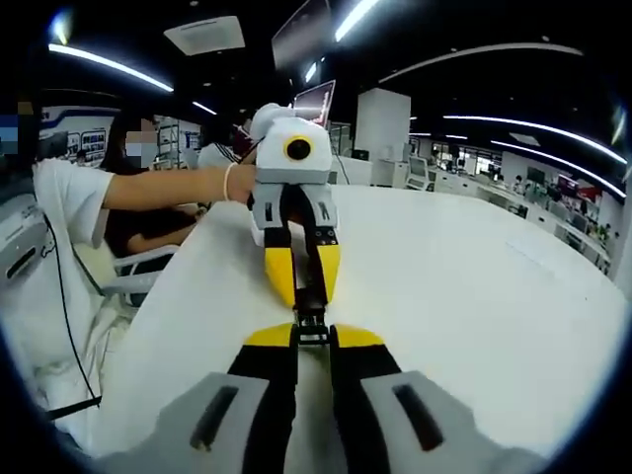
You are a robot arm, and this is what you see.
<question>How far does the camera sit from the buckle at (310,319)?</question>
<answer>As far as I can tell, the buckle at (310,319) is 13.4 centimeters from the camera.</answer>
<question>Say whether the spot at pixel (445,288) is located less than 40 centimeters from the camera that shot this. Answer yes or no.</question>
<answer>Yes</answer>
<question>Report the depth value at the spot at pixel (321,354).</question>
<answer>As far as I can tell, the spot at pixel (321,354) is 11.5 centimeters from the camera.</answer>
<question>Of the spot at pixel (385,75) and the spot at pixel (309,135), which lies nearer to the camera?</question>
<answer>Of the spot at pixel (385,75) and the spot at pixel (309,135), the one in front from the camera's view is the spot at pixel (309,135).</answer>
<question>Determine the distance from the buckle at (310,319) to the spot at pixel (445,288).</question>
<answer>The real-world distance between the buckle at (310,319) and the spot at pixel (445,288) is approximately 15.5 centimeters.</answer>
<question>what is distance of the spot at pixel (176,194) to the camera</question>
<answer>In camera coordinates, the spot at pixel (176,194) has a depth of 28.2 centimeters.</answer>
